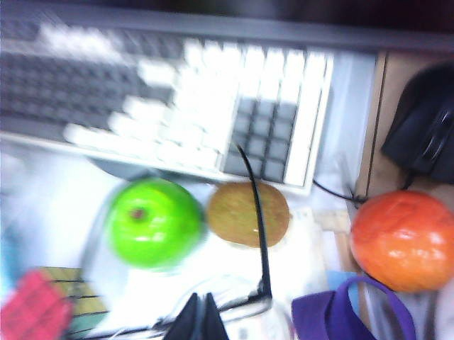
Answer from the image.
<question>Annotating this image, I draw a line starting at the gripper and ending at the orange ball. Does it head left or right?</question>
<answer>right</answer>
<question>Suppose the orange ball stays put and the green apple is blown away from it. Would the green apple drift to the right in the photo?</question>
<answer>no</answer>
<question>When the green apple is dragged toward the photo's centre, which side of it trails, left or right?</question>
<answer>left</answer>
